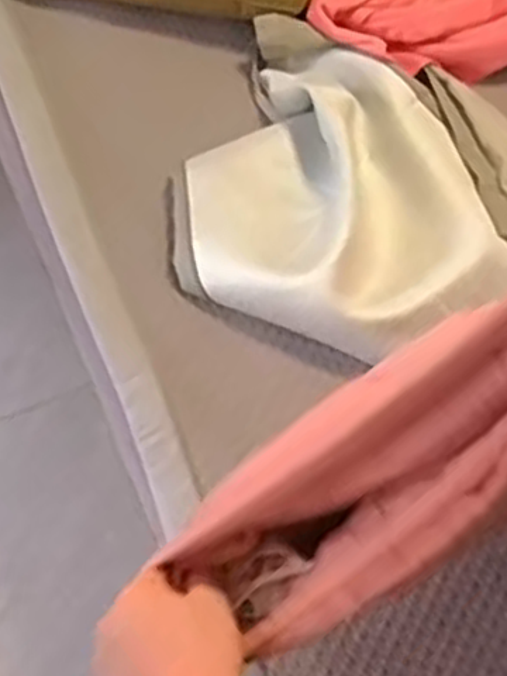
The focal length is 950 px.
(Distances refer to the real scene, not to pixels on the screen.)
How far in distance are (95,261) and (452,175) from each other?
0.429m

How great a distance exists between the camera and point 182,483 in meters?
0.978

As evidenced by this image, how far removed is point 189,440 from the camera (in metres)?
0.995

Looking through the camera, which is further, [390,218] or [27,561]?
[27,561]

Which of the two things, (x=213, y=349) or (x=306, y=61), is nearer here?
(x=213, y=349)

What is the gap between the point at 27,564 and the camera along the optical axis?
1.449 m

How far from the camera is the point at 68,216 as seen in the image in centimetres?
111.3

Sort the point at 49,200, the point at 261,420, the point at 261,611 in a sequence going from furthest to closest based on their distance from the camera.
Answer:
the point at 49,200 > the point at 261,420 > the point at 261,611

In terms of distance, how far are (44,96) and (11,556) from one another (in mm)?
688

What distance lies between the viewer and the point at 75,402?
1556mm

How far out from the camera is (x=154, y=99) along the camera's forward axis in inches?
47.07

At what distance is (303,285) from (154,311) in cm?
17.5

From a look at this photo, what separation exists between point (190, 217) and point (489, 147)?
0.375 metres

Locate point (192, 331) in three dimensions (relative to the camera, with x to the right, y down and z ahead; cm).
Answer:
(-6.7, -0.8, 104.6)

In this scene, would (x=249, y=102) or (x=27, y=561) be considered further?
(x=27, y=561)

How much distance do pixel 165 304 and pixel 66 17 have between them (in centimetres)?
45.4

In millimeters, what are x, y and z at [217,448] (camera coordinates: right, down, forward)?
(-37, 113, 993)

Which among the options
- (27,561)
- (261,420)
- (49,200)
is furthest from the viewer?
(27,561)

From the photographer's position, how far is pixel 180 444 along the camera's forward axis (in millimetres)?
994

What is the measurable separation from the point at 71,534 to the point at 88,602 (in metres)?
0.104

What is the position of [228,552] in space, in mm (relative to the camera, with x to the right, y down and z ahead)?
(-15, 131, 594)

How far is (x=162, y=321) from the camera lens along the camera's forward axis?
104.6cm

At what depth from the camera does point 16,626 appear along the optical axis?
1.400 m
